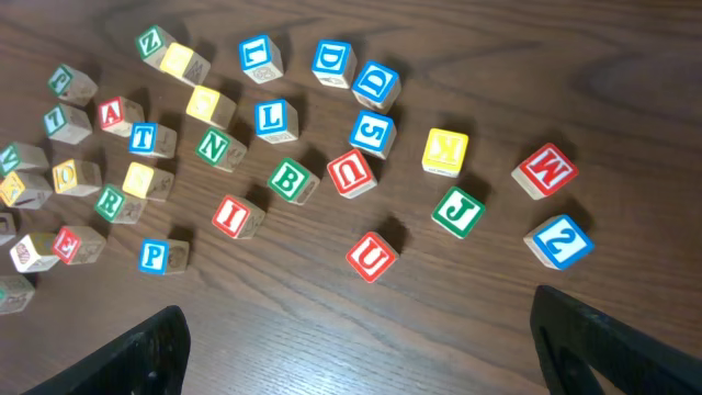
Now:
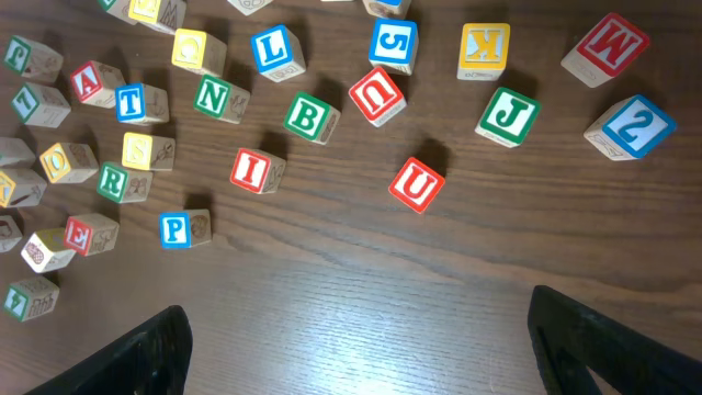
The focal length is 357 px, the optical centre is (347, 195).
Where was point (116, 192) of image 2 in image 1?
[111, 212]
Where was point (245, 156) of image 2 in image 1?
[229, 203]
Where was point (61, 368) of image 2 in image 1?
[13, 370]
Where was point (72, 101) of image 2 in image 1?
[95, 125]
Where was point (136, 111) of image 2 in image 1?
[146, 146]
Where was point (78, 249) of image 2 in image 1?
[62, 257]
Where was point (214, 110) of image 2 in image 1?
[212, 158]
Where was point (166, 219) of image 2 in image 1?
[148, 245]
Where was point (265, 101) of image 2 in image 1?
[259, 157]
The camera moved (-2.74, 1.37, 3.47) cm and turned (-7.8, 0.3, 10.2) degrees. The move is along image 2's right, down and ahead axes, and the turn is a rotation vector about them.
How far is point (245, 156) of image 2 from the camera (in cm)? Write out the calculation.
In image 1: (229, 203)
Lens distortion: small
Corrected for the turn = (229, 203) rotated by (7.8, -0.3, -10.2) degrees = (226, 176)
Disparity in y = 176 - 156 = 20 px
Pixels from centre = 176 - 195 = -19 px
Depth = (focal length * move down - pixels from centre * move ahead) / disparity = (357 * 1.37 - (-19) * 3.47) / 20 = (489.09 - (-65.93)) / 20 = 555.02 / 20 = 27.8 cm
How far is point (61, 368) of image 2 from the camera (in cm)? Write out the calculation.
In image 1: (13, 370)
Lens distortion: small
Corrected for the turn = (13, 370) rotated by (7.8, -0.3, -10.2) degrees = (61, 366)
Disparity in y = 366 - 368 = -2 px, too small to triangulate
Depth by eye: about 38.7 cm
